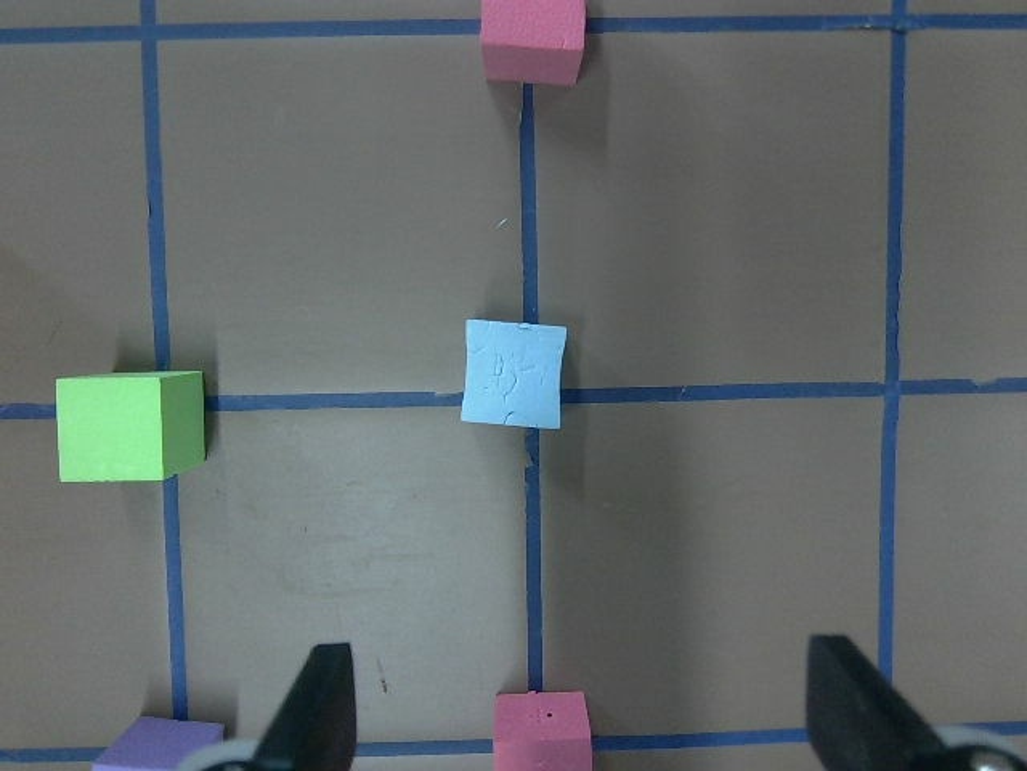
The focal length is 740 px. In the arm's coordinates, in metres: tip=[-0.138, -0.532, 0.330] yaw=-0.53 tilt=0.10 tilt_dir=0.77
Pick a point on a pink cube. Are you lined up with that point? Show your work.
Pink cube: at (533, 39)
Going straight down, the gripper lands at: (528, 464)
Offset right in the picture ≈ 0.008 m
Offset up in the picture ≈ 0.256 m
Picture right, in the arm's axes = (cos(yaw), sin(yaw)) = (cos(-0.53), sin(-0.53)) = (0.863, -0.506)
Picture up, in the arm's axes = (-sin(yaw), cos(yaw)) = (0.506, 0.863)
Move = offset right × picture right + offset up × picture up = 0.008 × (0.863, -0.506) + 0.256 × (0.506, 0.863) = (0.136, 0.217) m
Goal = tip + move = (-0.138, -0.532) + (0.136, 0.217) = (-0.002, -0.315) m
Distance to move = √(0.136² + 0.217²) = 0.256 m
Lined up (within 0.02 m)? 0.256 ≥ 0.02, so no
